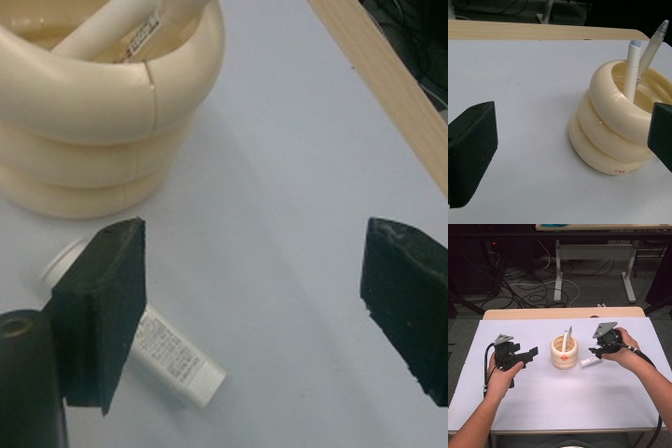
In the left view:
Question: How far from the short white tube at pixel (178, 359) is the cream ringed holder at pixel (75, 112)? Tell me briefly.
Answer: Estimated: 11 cm.

Question: Which is closer to where the photo was taken from, the spot at pixel (312, 60) or the cream ringed holder at pixel (75, 112)? Tell me briefly.
Answer: It's the cream ringed holder at pixel (75, 112).

Question: From this vantage point, how far off is the spot at pixel (195, 30)? Tell me briefly.
Answer: Somewhere near 14 cm.

Question: If you stretched a string from the spot at pixel (49, 131) straight to the spot at pixel (156, 156), how long would it be? Tell me briefly.
Answer: I get 5 cm.

Question: Verify: the short white tube at pixel (178, 359) has smaller depth from the camera than the spot at pixel (376, 176).
Answer: yes

Question: Given 20 cm, is the spot at pixel (152, 75) nearer the camera than that?
Answer: yes

Question: The spot at pixel (233, 144) is how far from the camera? Tell me briefly.
Answer: Roughly 25 cm from the viewpoint.

